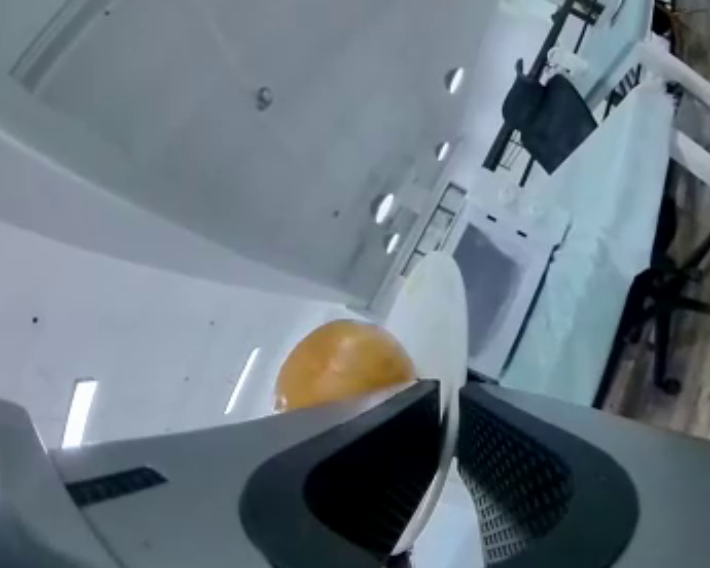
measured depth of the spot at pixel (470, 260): 692 millimeters.
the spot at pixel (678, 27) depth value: 1042 millimeters.
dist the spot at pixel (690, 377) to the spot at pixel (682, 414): 139 millimeters.
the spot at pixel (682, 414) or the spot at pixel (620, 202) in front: The spot at pixel (620, 202).
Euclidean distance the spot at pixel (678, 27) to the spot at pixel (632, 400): 2859 millimeters.
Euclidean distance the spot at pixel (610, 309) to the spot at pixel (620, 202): 212 millimeters.
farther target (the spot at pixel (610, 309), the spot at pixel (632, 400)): The spot at pixel (632, 400).
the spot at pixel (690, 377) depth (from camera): 683 millimeters.
